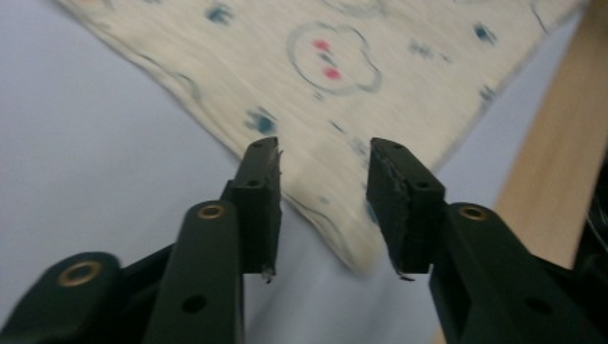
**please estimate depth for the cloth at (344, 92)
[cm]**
16.6

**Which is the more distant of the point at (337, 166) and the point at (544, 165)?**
point at (544, 165)

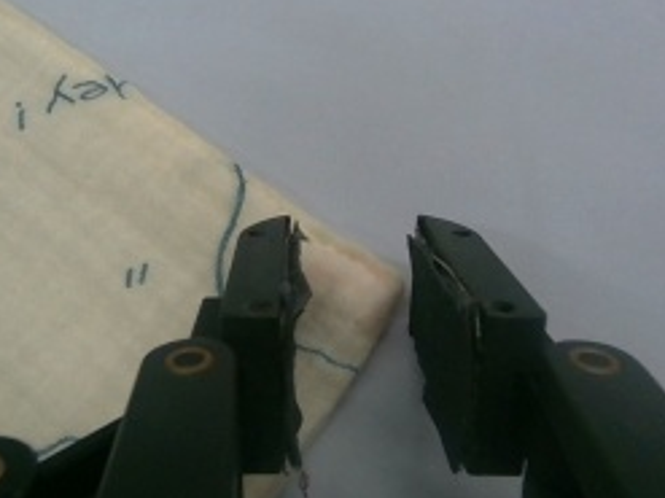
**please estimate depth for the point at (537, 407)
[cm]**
6.9

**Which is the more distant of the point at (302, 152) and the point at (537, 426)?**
point at (302, 152)

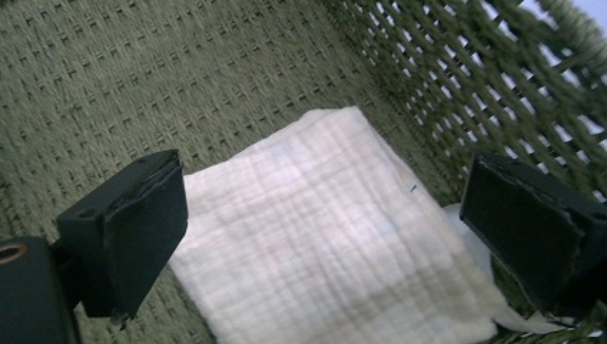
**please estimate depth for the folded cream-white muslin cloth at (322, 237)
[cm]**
17.1

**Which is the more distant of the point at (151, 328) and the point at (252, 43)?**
point at (252, 43)

